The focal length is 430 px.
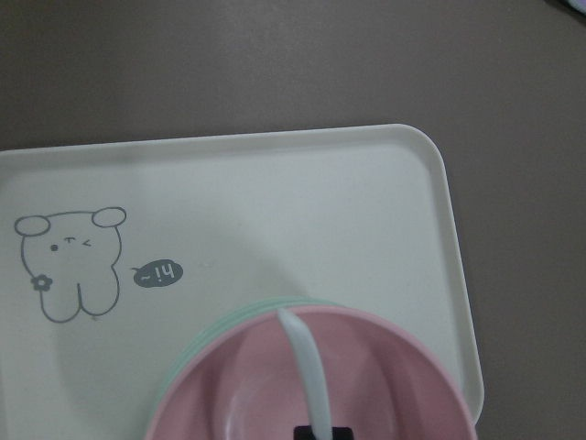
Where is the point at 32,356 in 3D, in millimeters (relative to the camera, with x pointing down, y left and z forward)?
(75, 146, 237)

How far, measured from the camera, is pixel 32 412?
23.4 centimetres

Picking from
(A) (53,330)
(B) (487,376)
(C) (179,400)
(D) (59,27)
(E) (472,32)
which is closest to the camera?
(C) (179,400)

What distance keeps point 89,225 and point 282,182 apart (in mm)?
122

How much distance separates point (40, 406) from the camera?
0.235m

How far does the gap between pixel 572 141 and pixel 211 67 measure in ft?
0.988

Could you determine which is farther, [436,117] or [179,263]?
[436,117]

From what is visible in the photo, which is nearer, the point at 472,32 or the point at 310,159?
the point at 310,159

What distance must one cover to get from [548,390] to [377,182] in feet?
0.676

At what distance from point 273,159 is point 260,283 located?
0.273 feet

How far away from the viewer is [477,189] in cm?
32.7

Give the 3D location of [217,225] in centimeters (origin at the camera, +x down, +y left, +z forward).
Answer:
(0.2, 4.8, 27.2)

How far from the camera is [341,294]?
0.941ft

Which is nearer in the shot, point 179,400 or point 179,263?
point 179,400

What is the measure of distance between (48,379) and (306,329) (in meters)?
0.164

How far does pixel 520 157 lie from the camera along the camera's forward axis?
1.120 ft

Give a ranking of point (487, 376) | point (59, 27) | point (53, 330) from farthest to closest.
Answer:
point (487, 376), point (59, 27), point (53, 330)

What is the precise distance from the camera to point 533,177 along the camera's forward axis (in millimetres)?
342

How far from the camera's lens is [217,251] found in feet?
0.885

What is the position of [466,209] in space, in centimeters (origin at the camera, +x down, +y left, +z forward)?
(-1.0, -13.1, 32.2)

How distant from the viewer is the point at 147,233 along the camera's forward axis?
261 millimetres

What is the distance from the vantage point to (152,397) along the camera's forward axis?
25.0 cm

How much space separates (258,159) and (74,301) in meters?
0.141
